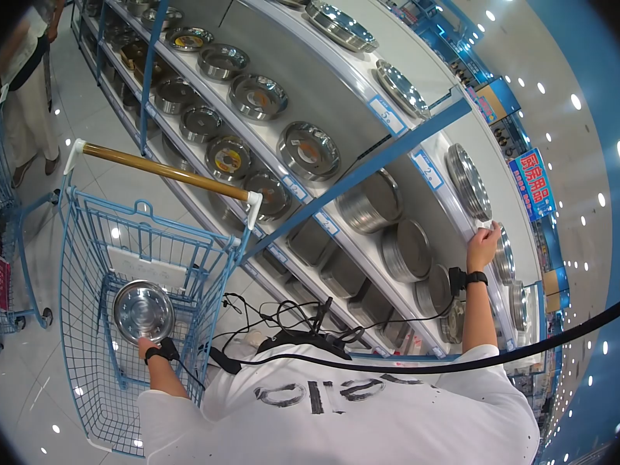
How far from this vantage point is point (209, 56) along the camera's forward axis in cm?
61.4

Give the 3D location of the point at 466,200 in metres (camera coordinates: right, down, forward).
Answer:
(0.388, -0.083, 0.496)

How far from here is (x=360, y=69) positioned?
436mm

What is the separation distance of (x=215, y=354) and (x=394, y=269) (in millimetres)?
629

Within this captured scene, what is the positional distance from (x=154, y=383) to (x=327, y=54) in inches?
31.81

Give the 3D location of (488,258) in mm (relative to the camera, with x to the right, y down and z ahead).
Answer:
(437, 61, 462)

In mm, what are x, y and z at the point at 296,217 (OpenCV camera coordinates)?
(-48, -51, 828)

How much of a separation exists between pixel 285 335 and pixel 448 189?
1.638ft

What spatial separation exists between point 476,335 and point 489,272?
28.0cm

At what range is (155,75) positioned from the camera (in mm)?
810

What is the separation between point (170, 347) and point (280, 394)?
0.426m

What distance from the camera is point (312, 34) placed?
402 millimetres

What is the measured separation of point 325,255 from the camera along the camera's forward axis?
1112 millimetres

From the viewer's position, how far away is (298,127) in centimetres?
71.0

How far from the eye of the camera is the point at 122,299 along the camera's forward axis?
56.1 centimetres

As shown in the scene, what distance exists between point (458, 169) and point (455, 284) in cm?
27.4

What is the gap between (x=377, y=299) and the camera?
1.126m

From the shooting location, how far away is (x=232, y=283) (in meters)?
1.360
